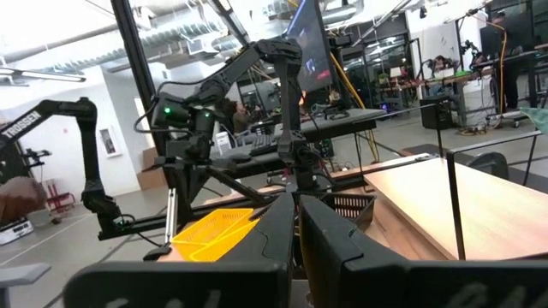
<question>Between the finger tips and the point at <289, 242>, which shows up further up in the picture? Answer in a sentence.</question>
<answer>In the picture, the finger tips appear further up.</answer>
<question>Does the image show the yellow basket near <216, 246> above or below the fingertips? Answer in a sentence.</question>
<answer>In the image, the yellow basket near <216, 246> is below the fingertips.</answer>
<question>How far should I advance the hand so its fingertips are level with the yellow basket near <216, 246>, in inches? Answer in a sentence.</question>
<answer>The axial distance from the jaws to the yellow basket near <216, 246> is 12.6 inches.</answer>
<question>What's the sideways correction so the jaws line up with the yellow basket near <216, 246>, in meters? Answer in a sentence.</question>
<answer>I need to move sideways to line up with the yellow basket near <216, 246>, and the move is 0.114 meters to the left.</answer>
